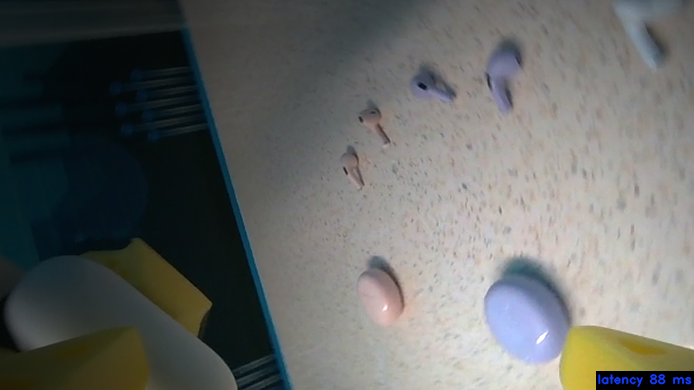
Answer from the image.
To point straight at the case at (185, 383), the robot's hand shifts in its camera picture down.
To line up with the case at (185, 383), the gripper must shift left.
